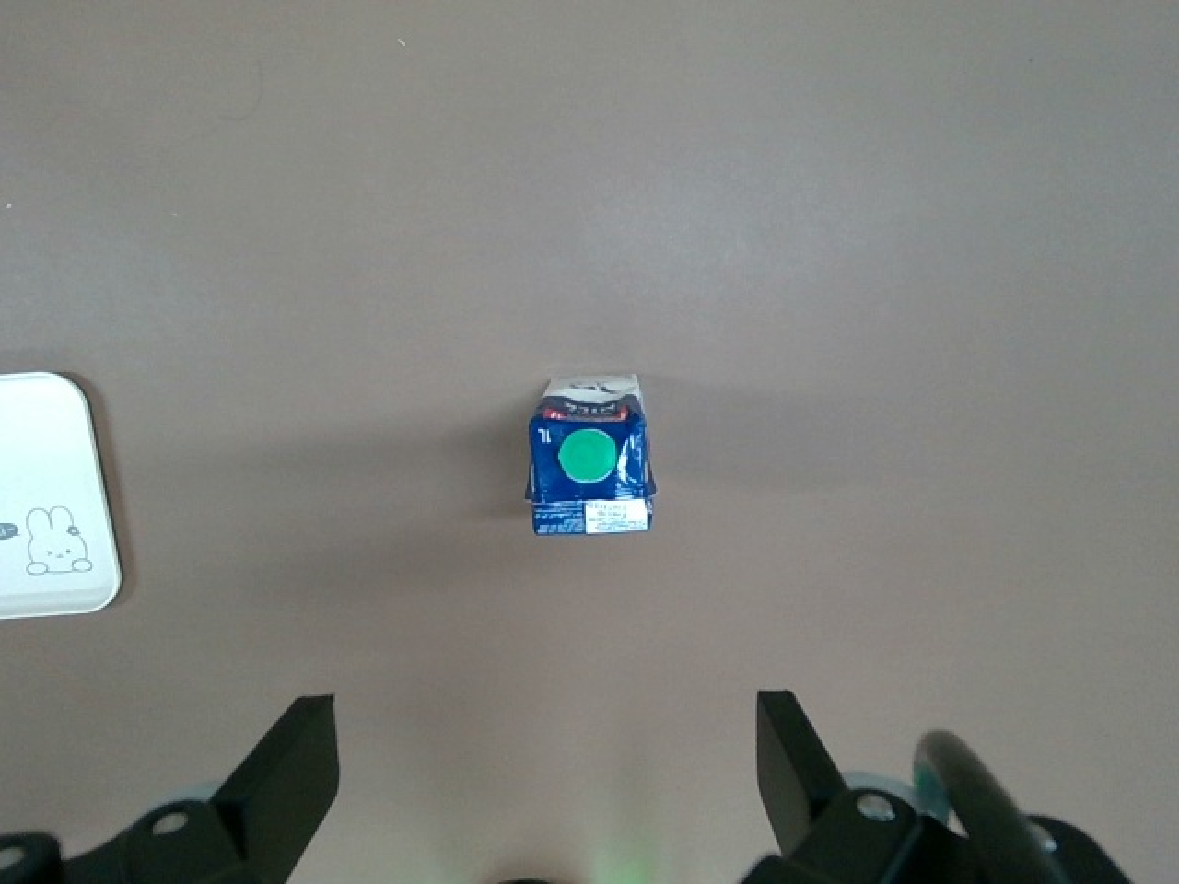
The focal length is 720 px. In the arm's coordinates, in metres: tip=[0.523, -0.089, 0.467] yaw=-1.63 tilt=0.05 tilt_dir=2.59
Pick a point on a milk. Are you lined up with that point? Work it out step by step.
Milk: at (590, 459)
Where the gripper would land: (582, 472)
Gap right in the picture ~ 0.005 m
Gap up in the picture ~ 0.008 m
Picture right, in the arm's axes = (cos(yaw), sin(yaw)) = (cos(-1.63), sin(-1.63)) = (-0.059, -0.998)
Picture up, in the arm's axes = (-sin(yaw), cos(yaw)) = (0.998, -0.059)
Move = gap right * picture right + gap up * picture up = 0.005 * (-0.059, -0.998) + 0.008 * (0.998, -0.059) = (0.008, -0.005) m
New position = tip + move = (0.523, -0.089) + (0.008, -0.005) = (0.531, -0.094) m
Length of the move = sqrt(0.008**2 + (-0.005)**2) = 0.009 m
Lined up (within 0.02 m)? 0.009 < 0.02, so yes
